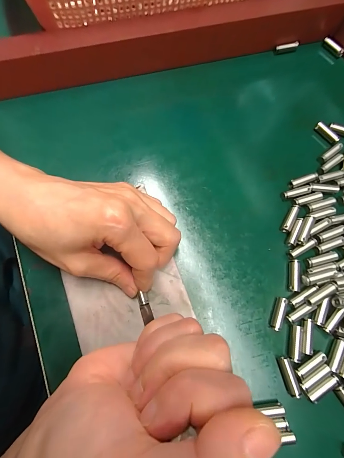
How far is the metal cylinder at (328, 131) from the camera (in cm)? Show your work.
Edges: (316, 124), (337, 142)
Actual span ≈ 2.6 cm
Span in pixels = √((337 − 316)² + (142 − 124)²) = 28 px
Focal length ≈ 240 px
Depth = focal length × actual span / span in pixels = 240 × 2.6 / 28 = 22.3 cm
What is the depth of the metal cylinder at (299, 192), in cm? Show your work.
Edges: (283, 195), (311, 188)
Actual span ≈ 2.5 cm
Span in pixels = √((311 − 283)² + (195 − 188)²) = 29 px
Depth = focal length × actual span / span in pixels = 240 × 2.5 / 29 = 20.7 cm
